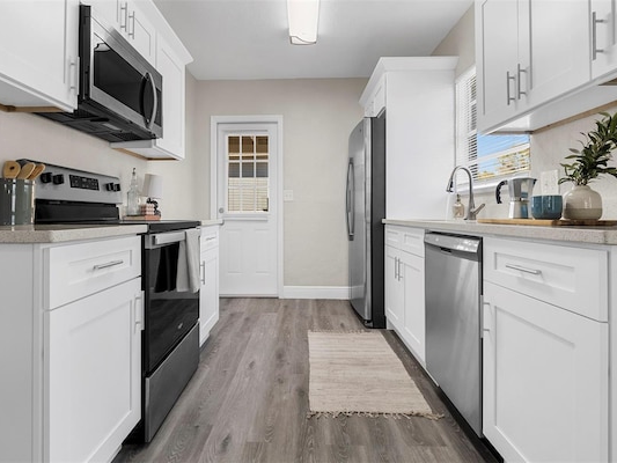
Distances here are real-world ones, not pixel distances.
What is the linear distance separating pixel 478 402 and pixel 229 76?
13.8 ft

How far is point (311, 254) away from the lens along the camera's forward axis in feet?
15.6

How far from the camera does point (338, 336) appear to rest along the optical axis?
3.26 m

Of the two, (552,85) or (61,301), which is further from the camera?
(552,85)

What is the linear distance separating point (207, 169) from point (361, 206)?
2054mm

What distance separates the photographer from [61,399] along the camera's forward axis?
111 cm

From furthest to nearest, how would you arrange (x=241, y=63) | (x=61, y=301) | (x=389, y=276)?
(x=241, y=63)
(x=389, y=276)
(x=61, y=301)

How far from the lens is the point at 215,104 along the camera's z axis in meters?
4.75

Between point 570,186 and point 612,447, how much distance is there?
5.03 feet

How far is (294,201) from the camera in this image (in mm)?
4751

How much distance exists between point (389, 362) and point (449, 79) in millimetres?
2473

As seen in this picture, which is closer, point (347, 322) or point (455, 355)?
point (455, 355)

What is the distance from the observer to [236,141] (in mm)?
4867

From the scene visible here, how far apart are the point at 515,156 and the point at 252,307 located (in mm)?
2842

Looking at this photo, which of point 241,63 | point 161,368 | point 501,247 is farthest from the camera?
point 241,63

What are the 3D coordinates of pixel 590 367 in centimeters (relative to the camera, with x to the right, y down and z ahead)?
(71, 34, 104)

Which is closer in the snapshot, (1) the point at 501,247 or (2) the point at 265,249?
(1) the point at 501,247

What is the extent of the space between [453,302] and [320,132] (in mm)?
3235

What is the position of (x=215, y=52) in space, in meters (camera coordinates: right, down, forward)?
(-0.93, -1.79, 3.98)

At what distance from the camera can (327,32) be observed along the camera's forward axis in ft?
11.8

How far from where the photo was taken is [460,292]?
1816 millimetres

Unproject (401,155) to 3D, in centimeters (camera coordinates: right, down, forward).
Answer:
(81, -67, 357)

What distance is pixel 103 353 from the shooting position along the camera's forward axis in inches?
53.5
